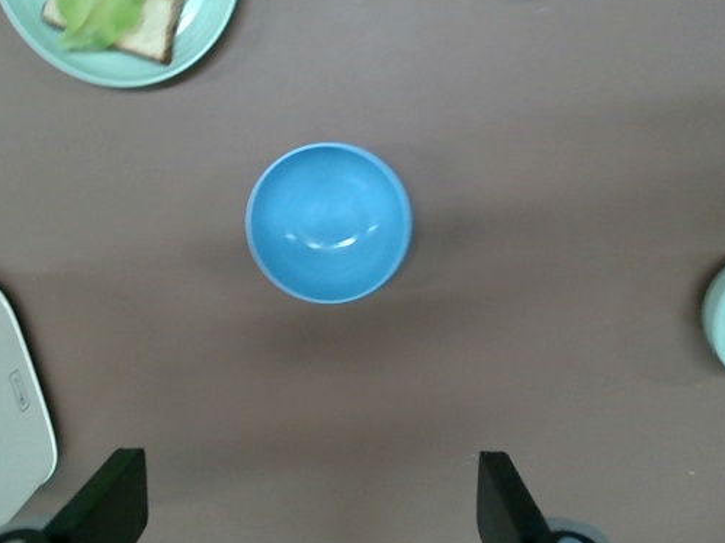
Q1. For this image, determine the depth of point (38,15).
A1. approx. 45.8 centimetres

Q2. Determine the distance from point (715,179) to point (278,404).
A2. approx. 46.6 centimetres

Q3. Judging from the image, how far is point (480,164) from point (38,15)?
A3. approx. 40.2 centimetres

Q4. what is distance of point (278,404) to the camera
A4. approx. 56.7 centimetres

Q5. what is distance of point (38,113) to the camera
A5. approx. 49.0 centimetres

Q6. Give the depth of point (715,179) relative to the camera.
A6. approx. 51.8 centimetres

Q7. how far away is point (462,405) from the camera in this shot
A7. approx. 57.2 centimetres

Q8. How far is point (63,456) from me, looking through this camera?
A8. approx. 57.8 centimetres

